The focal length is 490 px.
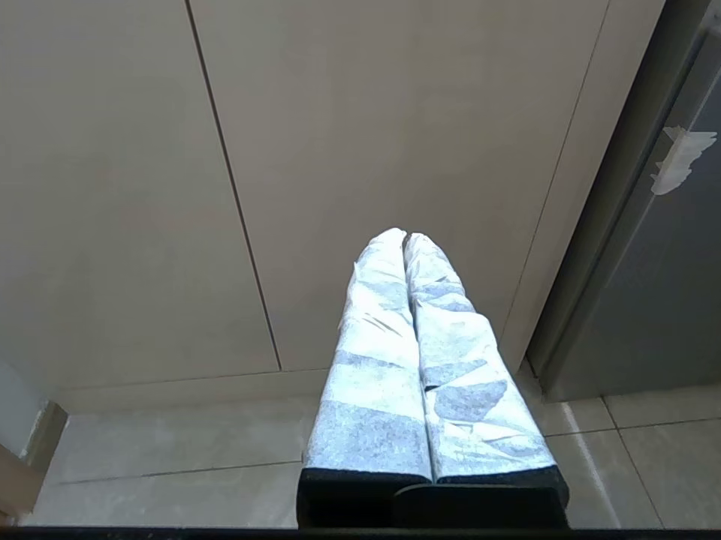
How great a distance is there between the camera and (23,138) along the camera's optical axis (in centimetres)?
56.9

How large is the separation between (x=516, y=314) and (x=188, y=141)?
679 mm

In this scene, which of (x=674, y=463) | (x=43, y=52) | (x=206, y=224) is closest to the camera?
(x=43, y=52)

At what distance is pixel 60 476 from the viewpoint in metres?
1.00

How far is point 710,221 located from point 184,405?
1037 millimetres

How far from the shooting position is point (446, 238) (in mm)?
773

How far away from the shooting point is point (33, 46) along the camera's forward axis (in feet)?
1.63

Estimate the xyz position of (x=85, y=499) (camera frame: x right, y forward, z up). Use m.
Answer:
(-0.557, 0.968, -0.464)

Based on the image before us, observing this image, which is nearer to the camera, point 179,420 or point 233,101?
point 233,101

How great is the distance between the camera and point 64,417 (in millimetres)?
1048

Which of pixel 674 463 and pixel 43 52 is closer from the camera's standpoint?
pixel 43 52

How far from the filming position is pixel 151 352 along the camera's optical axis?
3.004ft

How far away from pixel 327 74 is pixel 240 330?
0.51 m

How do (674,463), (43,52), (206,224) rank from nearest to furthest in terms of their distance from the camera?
1. (43,52)
2. (206,224)
3. (674,463)

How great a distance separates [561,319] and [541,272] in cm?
11.9

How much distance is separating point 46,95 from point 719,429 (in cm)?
131.0

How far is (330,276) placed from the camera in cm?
81.4

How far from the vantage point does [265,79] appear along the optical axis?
55.3 centimetres

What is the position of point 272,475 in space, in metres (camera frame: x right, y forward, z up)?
(-0.181, 0.980, -0.415)

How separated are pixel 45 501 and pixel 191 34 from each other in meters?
0.97

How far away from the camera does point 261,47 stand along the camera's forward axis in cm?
52.6

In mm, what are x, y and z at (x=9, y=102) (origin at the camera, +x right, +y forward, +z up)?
(-390, 537, 186)

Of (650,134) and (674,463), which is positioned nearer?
(650,134)
